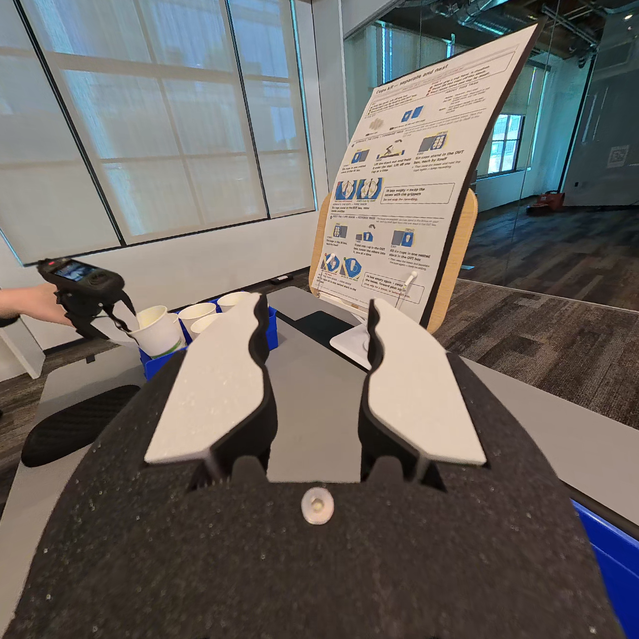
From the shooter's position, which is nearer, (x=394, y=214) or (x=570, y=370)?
(x=394, y=214)

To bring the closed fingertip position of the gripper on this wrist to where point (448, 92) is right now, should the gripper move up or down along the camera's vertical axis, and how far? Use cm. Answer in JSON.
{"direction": "up", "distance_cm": 34.3}

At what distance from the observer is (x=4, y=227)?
206.0cm

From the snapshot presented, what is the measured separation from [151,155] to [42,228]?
3.566 feet

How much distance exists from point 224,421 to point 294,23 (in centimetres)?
415.2

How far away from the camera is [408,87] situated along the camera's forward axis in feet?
1.587

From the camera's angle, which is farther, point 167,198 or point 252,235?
point 252,235

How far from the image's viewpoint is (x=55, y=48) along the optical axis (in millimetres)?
1969

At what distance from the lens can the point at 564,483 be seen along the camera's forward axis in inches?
12.98

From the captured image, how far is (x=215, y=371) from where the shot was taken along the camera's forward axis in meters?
0.082

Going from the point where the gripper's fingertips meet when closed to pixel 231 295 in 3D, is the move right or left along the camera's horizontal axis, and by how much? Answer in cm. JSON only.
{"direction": "left", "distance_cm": 24.4}

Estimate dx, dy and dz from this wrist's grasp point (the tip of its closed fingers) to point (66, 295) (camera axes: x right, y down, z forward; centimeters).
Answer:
(-38.4, -2.7, 26.5)

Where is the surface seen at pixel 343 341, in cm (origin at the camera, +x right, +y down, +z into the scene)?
(6.0, 5.5, 66.1)

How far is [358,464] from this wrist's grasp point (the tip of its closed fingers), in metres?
0.329

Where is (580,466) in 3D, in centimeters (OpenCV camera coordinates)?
(33.5, 18.9, 34.3)

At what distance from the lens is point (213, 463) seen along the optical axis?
0.062 m

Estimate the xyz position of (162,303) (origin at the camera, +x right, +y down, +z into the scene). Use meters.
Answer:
(-1.653, -0.167, 2.825)

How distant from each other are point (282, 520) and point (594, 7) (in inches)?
282.69

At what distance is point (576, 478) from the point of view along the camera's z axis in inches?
13.13

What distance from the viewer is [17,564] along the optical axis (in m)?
0.321

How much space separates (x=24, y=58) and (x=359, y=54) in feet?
9.581

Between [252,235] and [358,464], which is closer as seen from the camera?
[358,464]

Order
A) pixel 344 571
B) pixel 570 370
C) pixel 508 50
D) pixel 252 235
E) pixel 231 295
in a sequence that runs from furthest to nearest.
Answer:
pixel 252 235
pixel 570 370
pixel 231 295
pixel 508 50
pixel 344 571

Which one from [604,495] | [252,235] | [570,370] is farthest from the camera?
[252,235]

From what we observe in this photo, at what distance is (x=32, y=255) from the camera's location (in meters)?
2.197

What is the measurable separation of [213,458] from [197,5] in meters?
3.761

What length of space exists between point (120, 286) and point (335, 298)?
14.39 inches
